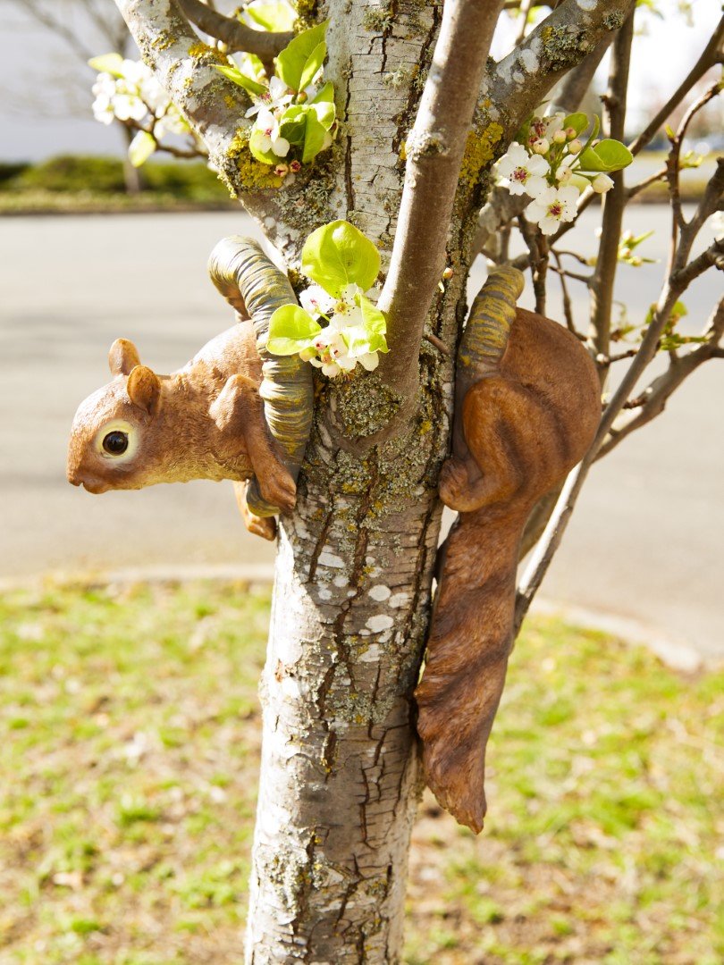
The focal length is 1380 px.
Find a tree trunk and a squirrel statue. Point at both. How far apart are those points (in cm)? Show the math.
Tree trunk: at (355, 581), depth: about 67.8 cm
Squirrel statue: at (492, 506), depth: about 68.7 cm
Offset across the image: about 7.8 cm
Depth offset = 68.7 - 67.8 = 0.9 cm
Straight-line distance = sqrt(offset across the image^2 + depth offset^2) = sqrt(7.8^2 + 0.9^2) = 7.9 cm
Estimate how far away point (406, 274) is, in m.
0.594
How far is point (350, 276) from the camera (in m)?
0.600
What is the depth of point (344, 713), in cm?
69.7
